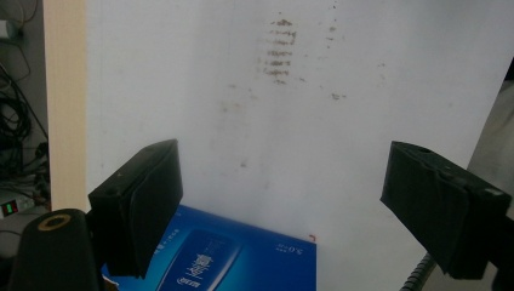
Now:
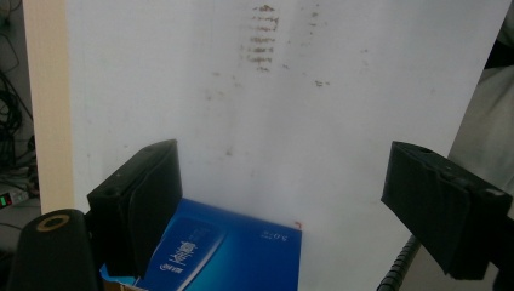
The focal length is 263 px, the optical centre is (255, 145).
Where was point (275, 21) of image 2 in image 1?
[293, 35]
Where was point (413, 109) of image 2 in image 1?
[431, 123]
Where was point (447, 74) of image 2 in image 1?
[466, 88]
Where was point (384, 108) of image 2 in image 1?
[401, 121]
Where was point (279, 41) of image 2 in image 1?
[296, 55]
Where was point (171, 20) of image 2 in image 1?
[189, 33]
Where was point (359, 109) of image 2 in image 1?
[376, 122]
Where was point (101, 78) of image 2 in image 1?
[117, 89]
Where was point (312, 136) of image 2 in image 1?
[328, 148]
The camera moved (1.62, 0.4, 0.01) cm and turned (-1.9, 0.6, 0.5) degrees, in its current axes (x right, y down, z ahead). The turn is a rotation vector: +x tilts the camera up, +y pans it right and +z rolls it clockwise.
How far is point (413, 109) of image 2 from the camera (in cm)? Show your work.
In image 1: (431, 123)
Lens distortion: small
Corrected for the turn = (431, 123) rotated by (1.9, -0.6, -0.5) degrees = (427, 113)
Shift in x = 427 - 413 = 14 px
Pixels from centre = 427 - 255 = 172 px
Depth = (focal length * move right - pixels from centre * move ahead) / shift = (263 * 1.62 - 172 * 0.01) / 14 = (426.06 - 1.72) / 14 = 424.34 / 14 = 30.3 cm
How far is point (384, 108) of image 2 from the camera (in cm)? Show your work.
In image 1: (401, 121)
Lens distortion: small
Corrected for the turn = (401, 121) rotated by (1.9, -0.6, -0.5) degrees = (398, 111)
Shift in x = 398 - 384 = 14 px
Pixels from centre = 398 - 255 = 143 px
Depth = (focal length * move right - pixels from centre * move ahead) / shift = (263 * 1.62 - 143 * 0.01) / 14 = (426.06 - 1.43) / 14 = 424.63 / 14 = 30.3 cm
